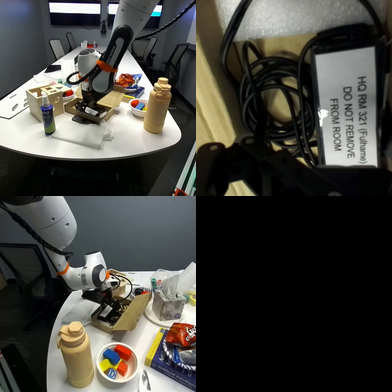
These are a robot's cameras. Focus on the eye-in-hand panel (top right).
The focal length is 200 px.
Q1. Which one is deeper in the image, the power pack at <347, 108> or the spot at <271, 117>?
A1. the spot at <271, 117>

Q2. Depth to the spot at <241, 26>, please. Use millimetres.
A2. approximately 151 millimetres

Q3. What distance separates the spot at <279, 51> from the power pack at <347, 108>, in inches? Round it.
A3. approximately 3 inches

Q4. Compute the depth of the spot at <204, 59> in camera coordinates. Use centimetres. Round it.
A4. approximately 13 centimetres

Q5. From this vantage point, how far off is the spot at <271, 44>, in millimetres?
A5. approximately 155 millimetres

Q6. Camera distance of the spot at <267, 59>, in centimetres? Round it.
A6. approximately 15 centimetres

